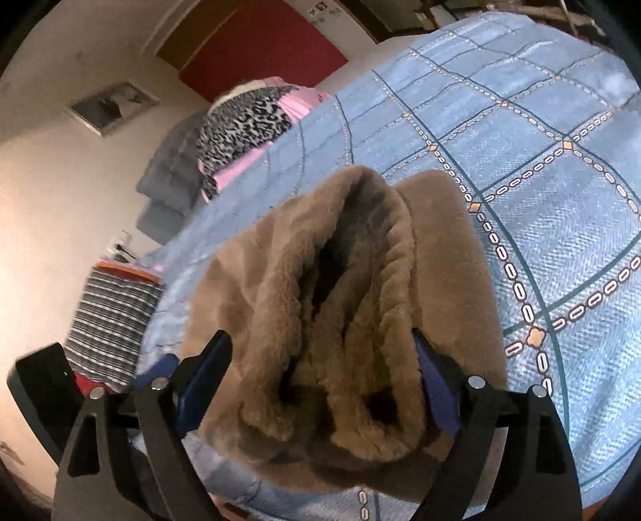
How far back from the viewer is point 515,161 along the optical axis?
16.0 cm

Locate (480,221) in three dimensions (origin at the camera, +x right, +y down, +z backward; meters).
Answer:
(0.132, -0.035, -0.166)

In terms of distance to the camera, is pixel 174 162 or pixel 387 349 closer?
pixel 387 349

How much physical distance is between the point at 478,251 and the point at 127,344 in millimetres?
917

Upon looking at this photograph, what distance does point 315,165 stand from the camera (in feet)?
1.521

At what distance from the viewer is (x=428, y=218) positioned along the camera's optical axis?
12.4 centimetres

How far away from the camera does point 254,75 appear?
257.2 centimetres

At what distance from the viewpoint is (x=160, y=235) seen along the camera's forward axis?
1351 millimetres

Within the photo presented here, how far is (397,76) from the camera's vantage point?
0.421 meters

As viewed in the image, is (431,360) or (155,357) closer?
(431,360)

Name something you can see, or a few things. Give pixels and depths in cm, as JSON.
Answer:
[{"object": "leopard-print cloth", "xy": [244, 124], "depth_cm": 96.8}, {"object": "striped cloth", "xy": [112, 317], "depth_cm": 62.4}, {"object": "grey folded blanket", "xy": [172, 184], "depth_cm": 134.6}]

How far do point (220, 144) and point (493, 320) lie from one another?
128.6 centimetres

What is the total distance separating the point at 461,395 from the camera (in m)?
0.063

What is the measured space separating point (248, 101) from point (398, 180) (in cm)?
112.9

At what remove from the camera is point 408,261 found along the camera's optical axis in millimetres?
117

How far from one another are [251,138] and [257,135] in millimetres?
32

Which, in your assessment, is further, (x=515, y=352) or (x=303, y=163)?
(x=303, y=163)

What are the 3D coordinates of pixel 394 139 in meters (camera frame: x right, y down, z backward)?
(0.116, -0.189, -0.325)
